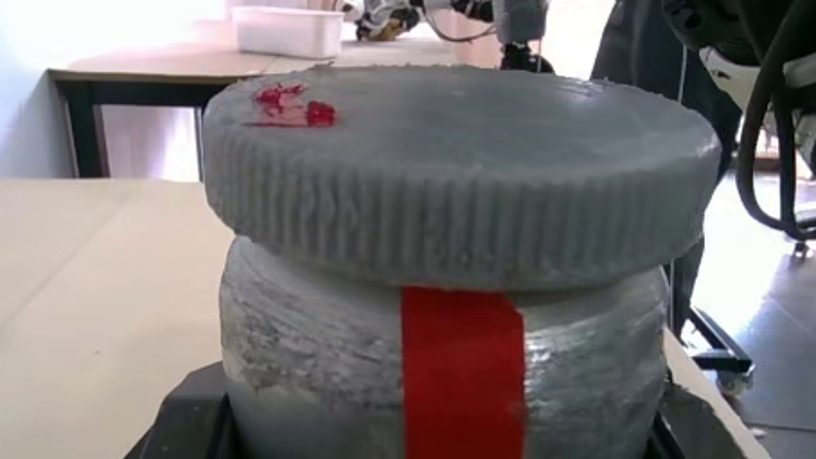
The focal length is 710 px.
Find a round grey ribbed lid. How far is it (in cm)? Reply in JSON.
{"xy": [392, 216], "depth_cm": 5.6}
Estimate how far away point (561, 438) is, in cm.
6.2
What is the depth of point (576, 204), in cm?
5.6
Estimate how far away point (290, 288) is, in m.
0.064
